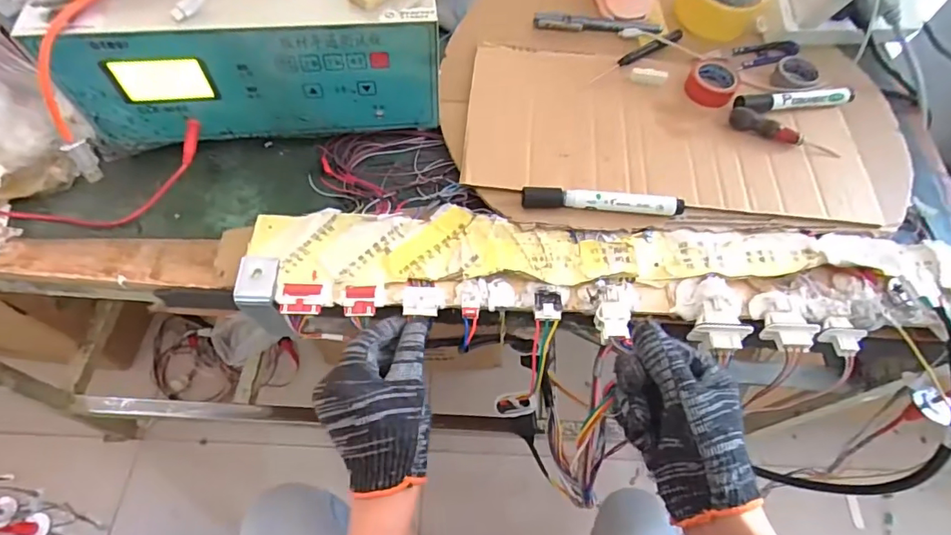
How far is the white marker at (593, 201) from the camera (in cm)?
44.7
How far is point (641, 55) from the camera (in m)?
0.54
